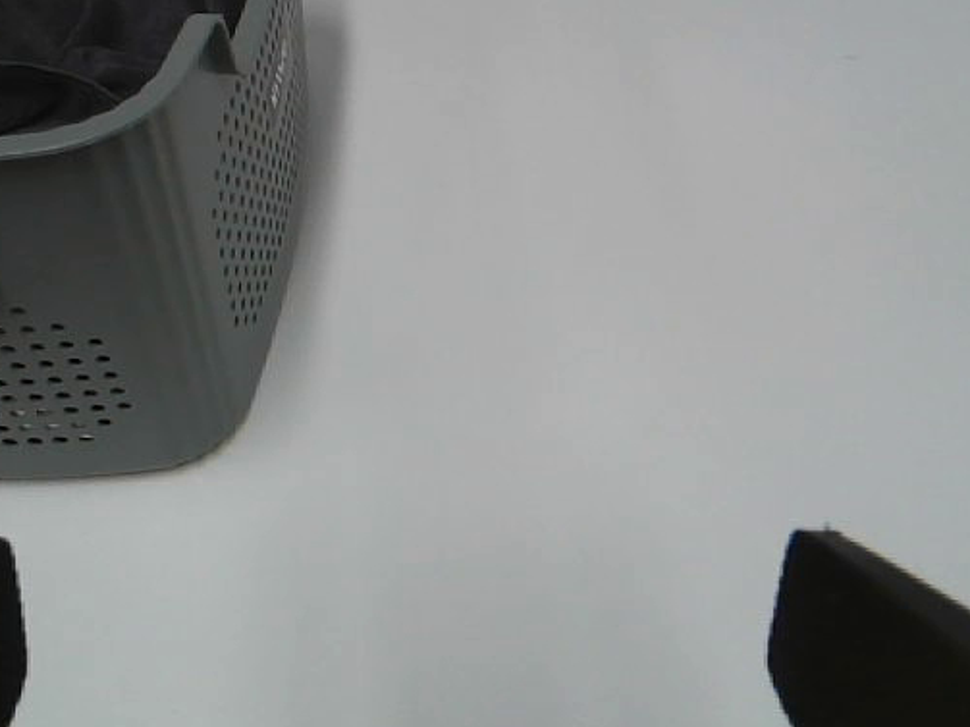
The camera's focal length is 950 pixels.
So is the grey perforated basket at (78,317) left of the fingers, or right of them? Left
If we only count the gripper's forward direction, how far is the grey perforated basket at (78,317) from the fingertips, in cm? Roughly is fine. Around 22 centimetres
